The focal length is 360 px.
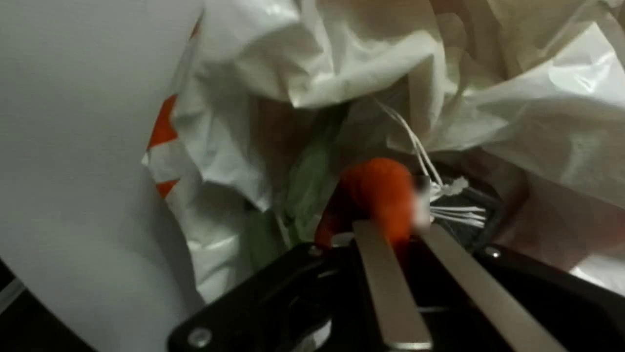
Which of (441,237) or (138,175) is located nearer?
(441,237)

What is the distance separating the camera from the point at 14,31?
21.8cm

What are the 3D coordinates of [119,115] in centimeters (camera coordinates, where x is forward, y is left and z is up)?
(24.2, 13.1, 4.2)

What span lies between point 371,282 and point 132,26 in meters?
0.202

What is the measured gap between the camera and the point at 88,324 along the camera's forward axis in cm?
38.2

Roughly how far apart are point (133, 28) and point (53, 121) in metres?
0.099

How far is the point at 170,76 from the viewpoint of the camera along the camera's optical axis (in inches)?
8.76

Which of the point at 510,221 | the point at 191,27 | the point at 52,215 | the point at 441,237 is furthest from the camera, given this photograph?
the point at 52,215

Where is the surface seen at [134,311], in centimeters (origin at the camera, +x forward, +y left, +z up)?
(36.0, 18.1, -13.4)

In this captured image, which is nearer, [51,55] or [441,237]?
[441,237]

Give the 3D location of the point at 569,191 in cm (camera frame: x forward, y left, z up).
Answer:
(20.1, -14.2, -0.7)

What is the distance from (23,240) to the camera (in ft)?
1.053

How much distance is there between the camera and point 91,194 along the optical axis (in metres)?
0.282

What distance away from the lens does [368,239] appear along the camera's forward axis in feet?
0.411

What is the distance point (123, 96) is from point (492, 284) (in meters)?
0.234

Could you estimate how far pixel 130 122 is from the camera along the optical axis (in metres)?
0.244

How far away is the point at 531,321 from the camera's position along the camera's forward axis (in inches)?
3.12

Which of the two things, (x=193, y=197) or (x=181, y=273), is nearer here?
(x=193, y=197)

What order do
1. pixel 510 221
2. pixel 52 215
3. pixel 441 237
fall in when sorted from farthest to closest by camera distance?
pixel 52 215
pixel 510 221
pixel 441 237

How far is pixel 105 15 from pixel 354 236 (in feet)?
0.639

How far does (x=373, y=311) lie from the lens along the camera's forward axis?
0.278ft

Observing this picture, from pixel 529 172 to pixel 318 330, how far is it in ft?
0.562

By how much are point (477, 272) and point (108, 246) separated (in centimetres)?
31.2
